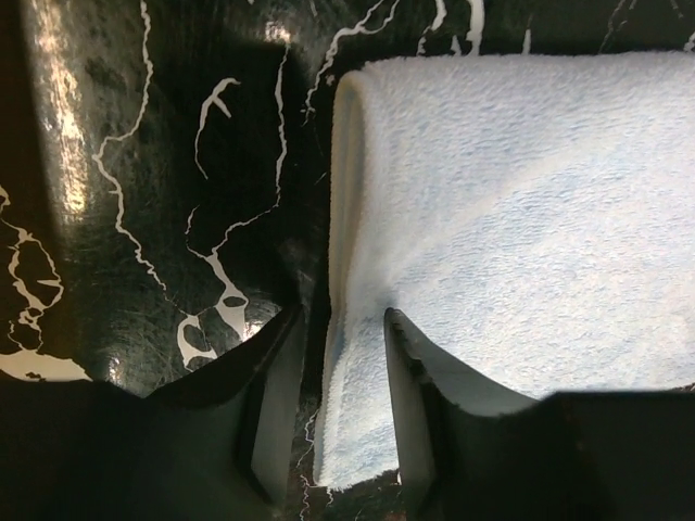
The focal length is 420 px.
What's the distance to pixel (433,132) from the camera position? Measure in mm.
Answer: around 114 mm
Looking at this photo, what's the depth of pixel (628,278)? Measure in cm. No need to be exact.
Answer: around 18 cm
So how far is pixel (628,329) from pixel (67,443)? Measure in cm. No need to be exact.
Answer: around 23 cm
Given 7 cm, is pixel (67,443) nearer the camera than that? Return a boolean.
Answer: true
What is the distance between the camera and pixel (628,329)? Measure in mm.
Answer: around 198 mm
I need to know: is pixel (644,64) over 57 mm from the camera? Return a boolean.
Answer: true
